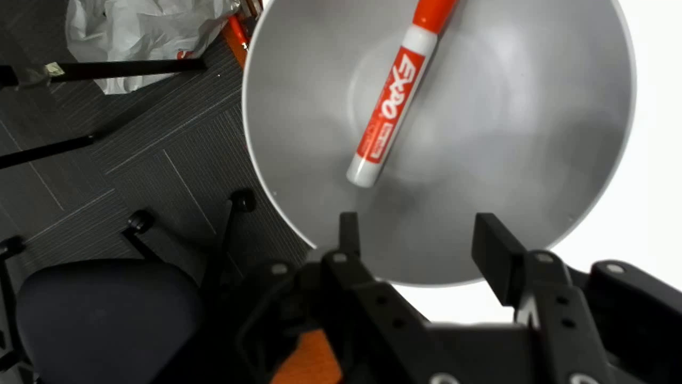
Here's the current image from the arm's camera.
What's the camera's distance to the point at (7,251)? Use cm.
142.0 cm

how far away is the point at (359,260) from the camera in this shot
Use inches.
4.9 in

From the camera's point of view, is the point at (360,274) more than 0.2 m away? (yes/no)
No

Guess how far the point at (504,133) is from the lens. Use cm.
21.6 cm

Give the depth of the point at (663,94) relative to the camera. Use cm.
20.5 cm

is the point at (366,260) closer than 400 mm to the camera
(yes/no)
Yes

